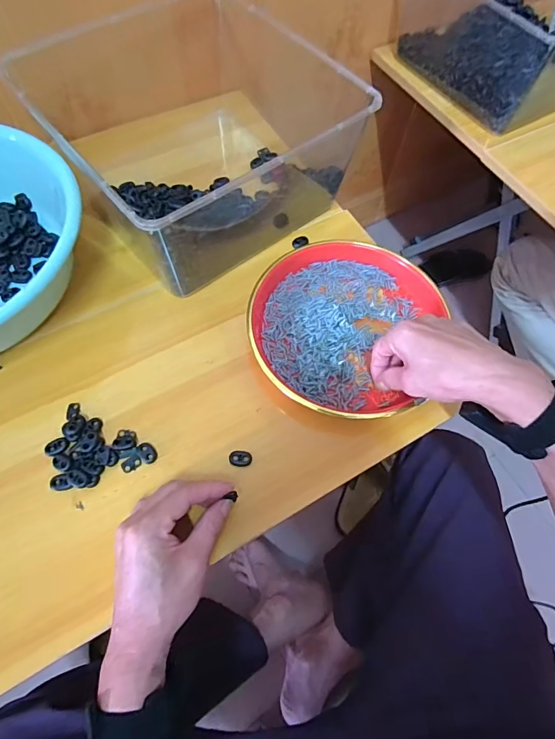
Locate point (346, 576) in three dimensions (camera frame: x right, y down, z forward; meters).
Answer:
(0.102, 0.307, 0.626)

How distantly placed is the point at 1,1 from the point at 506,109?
623mm

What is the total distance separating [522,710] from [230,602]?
47.6 cm

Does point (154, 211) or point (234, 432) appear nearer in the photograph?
point (234, 432)

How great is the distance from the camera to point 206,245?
43.2 centimetres

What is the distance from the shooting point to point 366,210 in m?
1.143

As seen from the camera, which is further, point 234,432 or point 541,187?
point 541,187

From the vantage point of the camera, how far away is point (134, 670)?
0.948 feet

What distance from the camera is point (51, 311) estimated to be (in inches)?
18.51

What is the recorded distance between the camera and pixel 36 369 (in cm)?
44.5

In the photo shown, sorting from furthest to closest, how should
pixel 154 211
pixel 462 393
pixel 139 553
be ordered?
1. pixel 154 211
2. pixel 462 393
3. pixel 139 553

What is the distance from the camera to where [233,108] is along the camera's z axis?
2.055ft

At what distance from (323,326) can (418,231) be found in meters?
0.820

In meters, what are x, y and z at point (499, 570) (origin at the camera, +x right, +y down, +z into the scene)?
(0.255, 0.231, 0.486)

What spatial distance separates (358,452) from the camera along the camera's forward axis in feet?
1.417

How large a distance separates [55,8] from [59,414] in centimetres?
44.4

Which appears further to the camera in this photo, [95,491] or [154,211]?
[154,211]

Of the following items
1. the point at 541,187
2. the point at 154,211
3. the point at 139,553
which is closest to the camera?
the point at 139,553

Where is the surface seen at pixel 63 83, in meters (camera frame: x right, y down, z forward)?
(-0.269, -0.360, 0.531)

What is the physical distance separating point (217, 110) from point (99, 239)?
28.5 centimetres

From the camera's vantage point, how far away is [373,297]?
1.608 ft

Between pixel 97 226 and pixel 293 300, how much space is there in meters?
0.251

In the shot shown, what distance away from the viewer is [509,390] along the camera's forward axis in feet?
1.053
